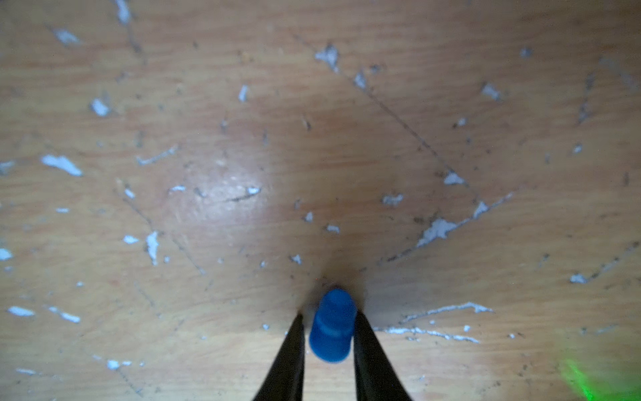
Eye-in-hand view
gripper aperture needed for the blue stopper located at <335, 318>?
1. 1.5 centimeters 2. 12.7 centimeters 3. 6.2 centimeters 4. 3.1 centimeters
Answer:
1
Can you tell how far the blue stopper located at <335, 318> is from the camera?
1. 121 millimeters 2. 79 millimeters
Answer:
2
